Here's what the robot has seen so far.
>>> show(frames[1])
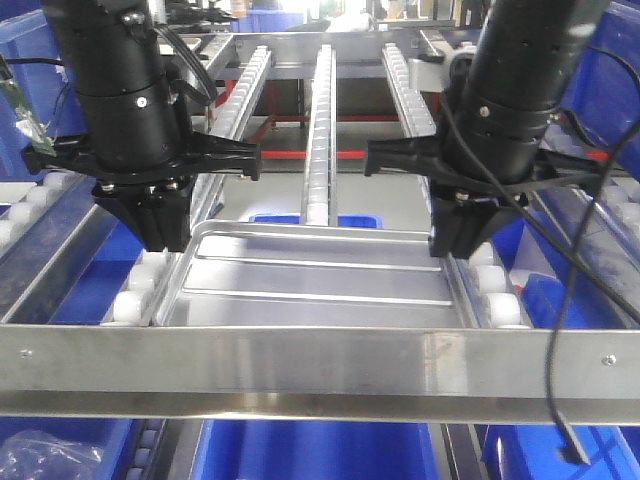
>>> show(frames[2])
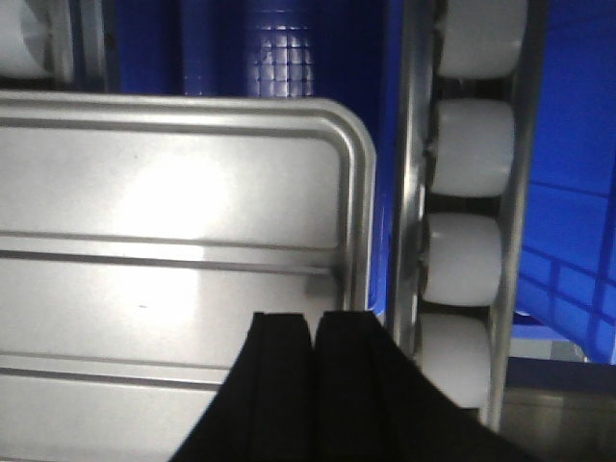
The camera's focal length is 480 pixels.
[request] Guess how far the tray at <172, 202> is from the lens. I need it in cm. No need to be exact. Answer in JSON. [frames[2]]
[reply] {"answer_cm": 14}
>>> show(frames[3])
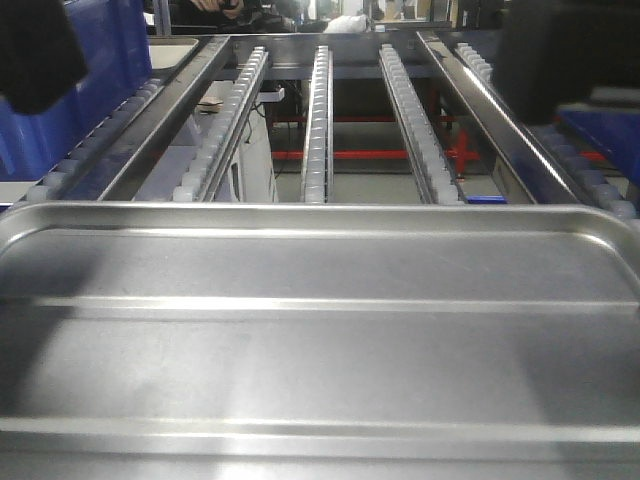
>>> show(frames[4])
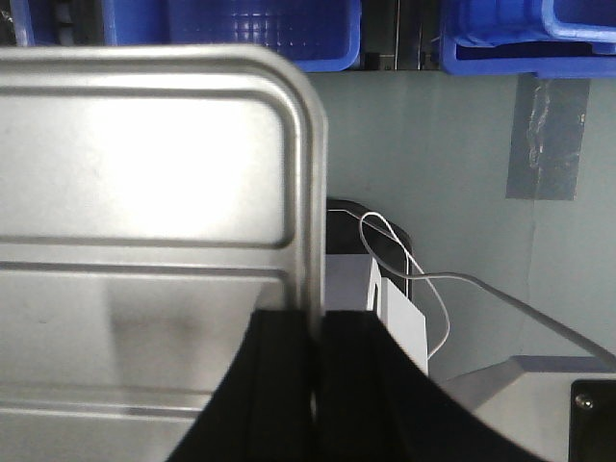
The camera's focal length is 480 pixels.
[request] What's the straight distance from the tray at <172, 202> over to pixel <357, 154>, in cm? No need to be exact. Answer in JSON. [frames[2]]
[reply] {"answer_cm": 5}
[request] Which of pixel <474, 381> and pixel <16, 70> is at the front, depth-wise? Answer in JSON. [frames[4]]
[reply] {"answer": "pixel <16, 70>"}
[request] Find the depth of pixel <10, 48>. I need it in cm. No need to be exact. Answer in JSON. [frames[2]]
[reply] {"answer_cm": 16}
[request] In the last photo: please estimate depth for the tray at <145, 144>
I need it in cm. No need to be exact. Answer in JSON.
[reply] {"answer_cm": 12}
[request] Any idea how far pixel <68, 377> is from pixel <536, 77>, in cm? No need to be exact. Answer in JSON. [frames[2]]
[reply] {"answer_cm": 17}
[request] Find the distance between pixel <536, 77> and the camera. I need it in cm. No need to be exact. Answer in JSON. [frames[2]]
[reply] {"answer_cm": 15}
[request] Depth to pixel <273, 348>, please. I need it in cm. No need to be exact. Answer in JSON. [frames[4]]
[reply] {"answer_cm": 10}
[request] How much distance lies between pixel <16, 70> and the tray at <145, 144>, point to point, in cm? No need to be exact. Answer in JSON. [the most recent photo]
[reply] {"answer_cm": 4}
